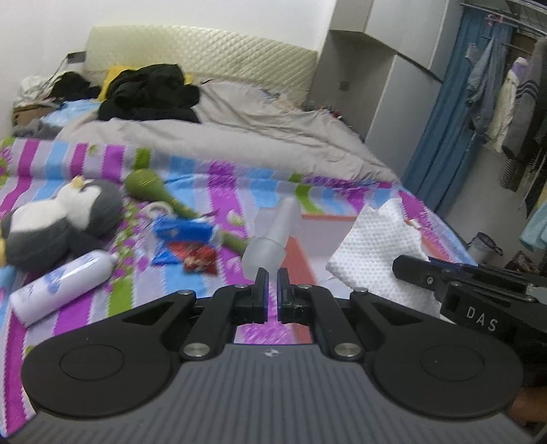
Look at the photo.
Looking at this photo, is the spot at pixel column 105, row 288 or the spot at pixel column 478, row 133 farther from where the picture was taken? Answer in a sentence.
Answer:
The spot at pixel column 478, row 133 is farther.
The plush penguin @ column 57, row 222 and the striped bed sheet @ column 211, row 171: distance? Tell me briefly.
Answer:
Approximately 44.7 centimetres.
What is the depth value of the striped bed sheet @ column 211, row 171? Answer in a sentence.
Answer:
The camera is 70.9 centimetres from the striped bed sheet @ column 211, row 171.
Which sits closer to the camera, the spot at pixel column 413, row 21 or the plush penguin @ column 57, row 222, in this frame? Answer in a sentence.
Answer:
The nearer one is the plush penguin @ column 57, row 222.
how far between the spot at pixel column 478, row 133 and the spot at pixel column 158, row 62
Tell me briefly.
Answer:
~220.0 centimetres
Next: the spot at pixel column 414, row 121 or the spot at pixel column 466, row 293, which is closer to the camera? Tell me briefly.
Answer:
The spot at pixel column 466, row 293, I think.
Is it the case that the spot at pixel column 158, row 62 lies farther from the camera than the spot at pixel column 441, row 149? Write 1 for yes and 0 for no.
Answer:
0
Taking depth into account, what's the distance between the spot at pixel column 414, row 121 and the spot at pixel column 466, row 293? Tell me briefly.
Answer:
Somewhere around 246.2 centimetres.
